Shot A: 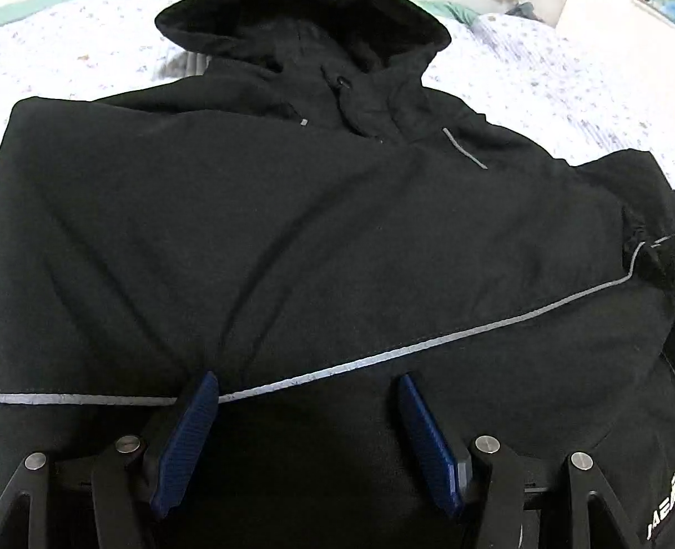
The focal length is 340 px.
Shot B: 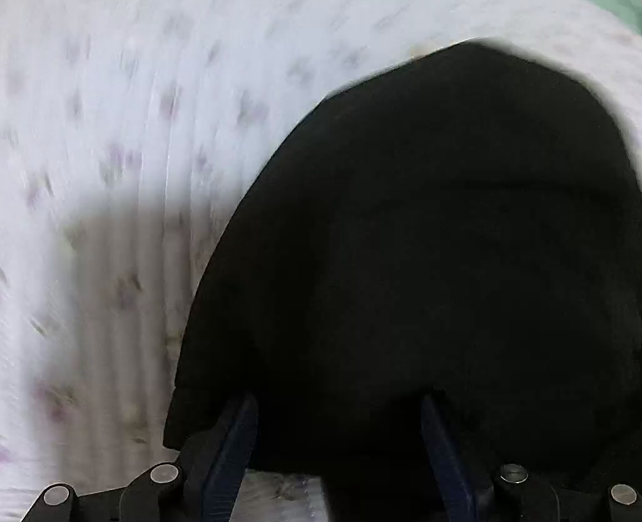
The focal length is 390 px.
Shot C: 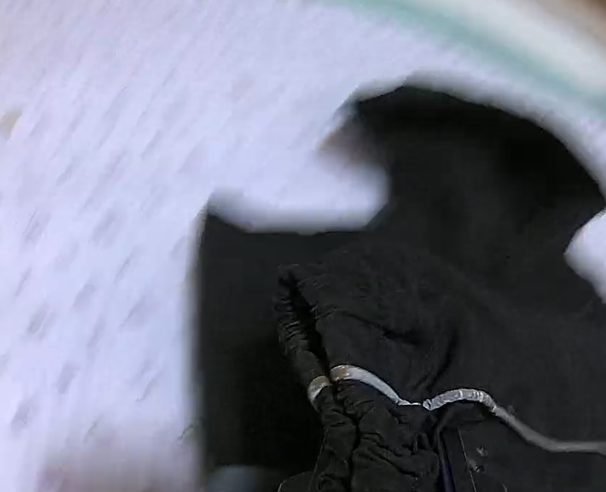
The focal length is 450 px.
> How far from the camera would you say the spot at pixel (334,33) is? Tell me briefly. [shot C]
54 centimetres from the camera.
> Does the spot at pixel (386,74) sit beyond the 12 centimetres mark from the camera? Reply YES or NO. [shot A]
YES
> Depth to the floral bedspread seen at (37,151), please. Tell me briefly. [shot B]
It's about 12 centimetres away.
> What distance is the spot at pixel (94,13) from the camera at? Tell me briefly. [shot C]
It's roughly 43 centimetres from the lens.
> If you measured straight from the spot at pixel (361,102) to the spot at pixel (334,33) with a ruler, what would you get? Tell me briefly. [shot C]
About 24 centimetres apart.
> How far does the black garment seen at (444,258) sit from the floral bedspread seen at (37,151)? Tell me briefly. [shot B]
Straight line: 16 centimetres.
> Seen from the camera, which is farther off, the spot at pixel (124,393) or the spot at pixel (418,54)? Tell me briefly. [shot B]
The spot at pixel (418,54), it's more distant.
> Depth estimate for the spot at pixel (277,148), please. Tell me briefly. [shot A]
The camera is 15 centimetres from the spot at pixel (277,148).
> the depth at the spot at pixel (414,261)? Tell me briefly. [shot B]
That's 11 centimetres.
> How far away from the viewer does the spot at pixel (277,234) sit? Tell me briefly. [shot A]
Looks like 13 centimetres.
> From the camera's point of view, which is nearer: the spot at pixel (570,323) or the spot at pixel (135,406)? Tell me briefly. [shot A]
The spot at pixel (135,406) is nearer the lens.
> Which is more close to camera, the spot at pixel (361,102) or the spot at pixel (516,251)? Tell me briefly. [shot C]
That would be the spot at pixel (516,251).
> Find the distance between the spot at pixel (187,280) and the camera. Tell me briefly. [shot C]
25 centimetres, roughly.
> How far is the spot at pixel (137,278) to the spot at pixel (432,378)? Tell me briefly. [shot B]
Straight line: 10 centimetres.
